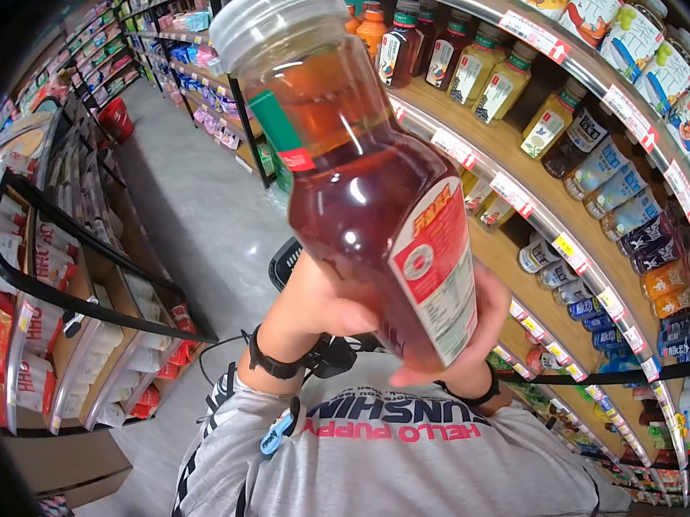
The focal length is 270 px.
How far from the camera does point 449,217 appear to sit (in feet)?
0.28

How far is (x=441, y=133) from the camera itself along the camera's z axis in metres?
0.44

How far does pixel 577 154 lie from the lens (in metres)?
0.32

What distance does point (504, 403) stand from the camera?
0.888ft

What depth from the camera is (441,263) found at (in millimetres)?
92

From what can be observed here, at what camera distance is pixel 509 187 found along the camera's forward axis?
40.3 cm

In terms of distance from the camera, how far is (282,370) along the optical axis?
0.768 feet

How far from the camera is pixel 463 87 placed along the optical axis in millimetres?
412

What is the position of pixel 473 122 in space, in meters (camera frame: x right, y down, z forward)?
(0.253, -0.282, 0.442)

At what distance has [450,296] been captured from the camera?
0.348 ft

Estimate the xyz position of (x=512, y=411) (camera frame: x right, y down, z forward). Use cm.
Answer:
(21.0, 19.6, 24.7)
